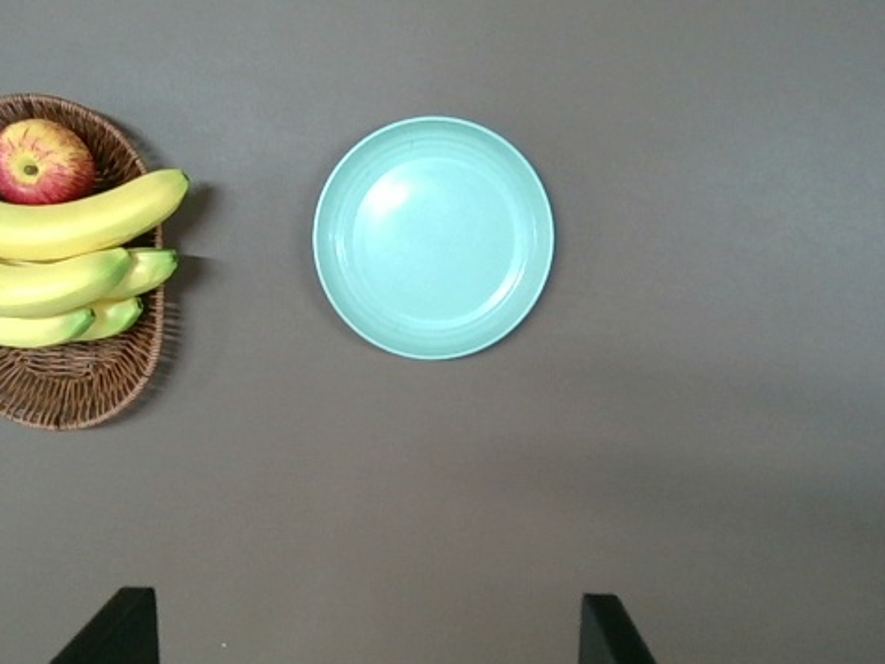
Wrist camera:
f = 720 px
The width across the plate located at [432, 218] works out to 198 mm.
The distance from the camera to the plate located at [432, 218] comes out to 611 mm.
